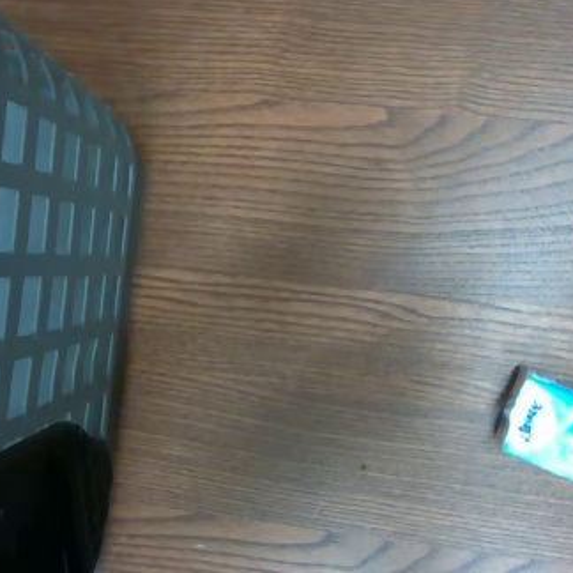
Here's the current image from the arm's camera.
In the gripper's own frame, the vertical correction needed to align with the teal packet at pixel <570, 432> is 6.8 in down.
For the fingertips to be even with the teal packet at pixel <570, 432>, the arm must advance 7.5 in.
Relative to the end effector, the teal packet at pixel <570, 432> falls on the right.
